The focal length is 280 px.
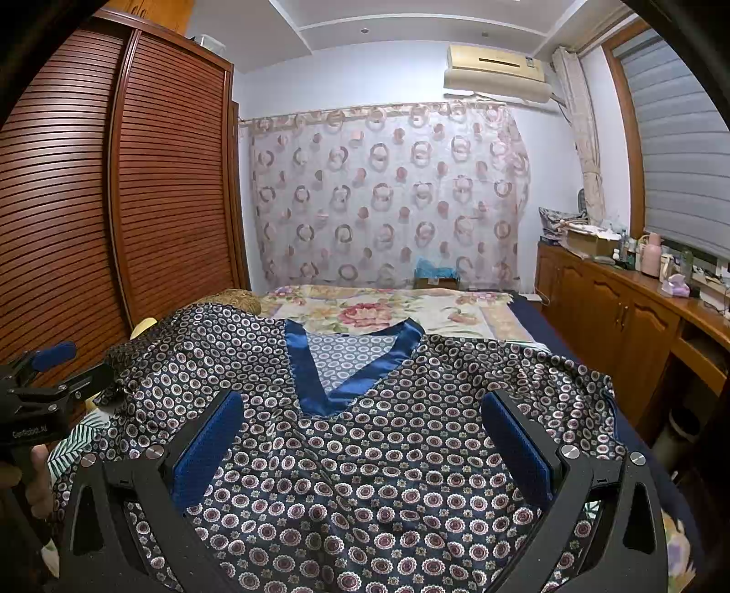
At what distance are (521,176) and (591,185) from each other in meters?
0.60

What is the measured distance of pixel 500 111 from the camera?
1715 millimetres

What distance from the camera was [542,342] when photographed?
0.95 meters

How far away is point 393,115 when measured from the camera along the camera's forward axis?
1850 millimetres

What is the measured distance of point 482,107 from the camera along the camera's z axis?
1730 millimetres

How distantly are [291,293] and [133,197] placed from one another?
3.461 ft

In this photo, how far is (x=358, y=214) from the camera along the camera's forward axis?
2197 mm

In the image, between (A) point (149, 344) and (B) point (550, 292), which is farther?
(B) point (550, 292)

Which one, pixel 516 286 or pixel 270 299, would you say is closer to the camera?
pixel 270 299

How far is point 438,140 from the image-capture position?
189.6 cm

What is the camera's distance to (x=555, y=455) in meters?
0.07

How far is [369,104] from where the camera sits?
1.83 metres

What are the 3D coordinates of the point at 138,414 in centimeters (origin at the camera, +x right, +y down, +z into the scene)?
(-26.2, 12.5, 23.8)

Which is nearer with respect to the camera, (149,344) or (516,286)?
(149,344)

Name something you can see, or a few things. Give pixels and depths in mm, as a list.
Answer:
- bed (388, 310): 1373 mm

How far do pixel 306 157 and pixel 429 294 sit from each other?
1473 millimetres

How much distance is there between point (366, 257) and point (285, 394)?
2009 mm

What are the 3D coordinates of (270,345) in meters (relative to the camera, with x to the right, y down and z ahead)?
(-0.155, 0.063, 0.450)
